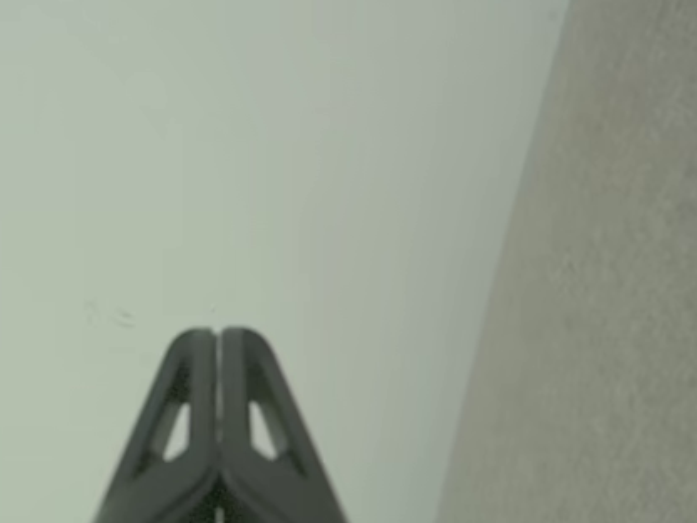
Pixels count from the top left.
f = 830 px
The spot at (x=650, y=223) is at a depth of 274 mm.
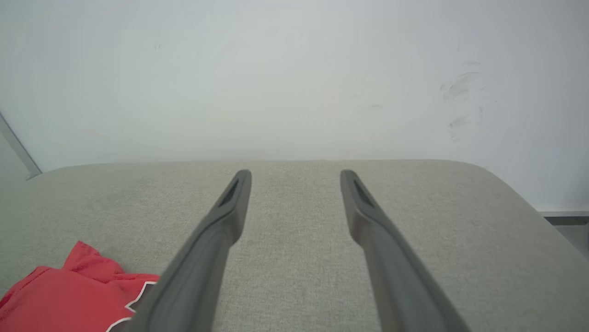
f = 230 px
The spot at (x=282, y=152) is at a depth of 672 mm.
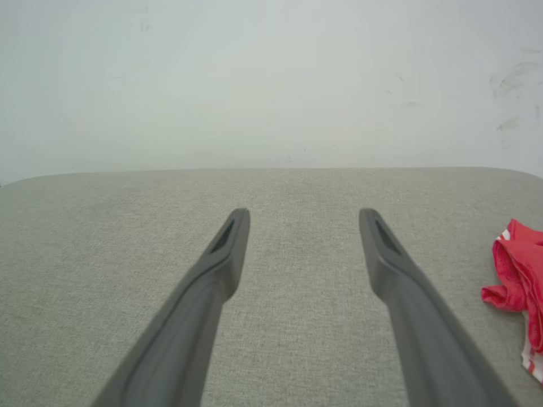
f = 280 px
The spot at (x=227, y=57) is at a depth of 586 mm.
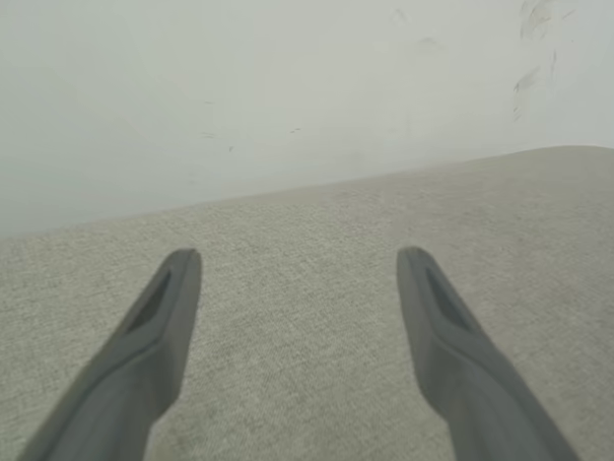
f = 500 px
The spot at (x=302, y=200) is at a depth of 313 mm.
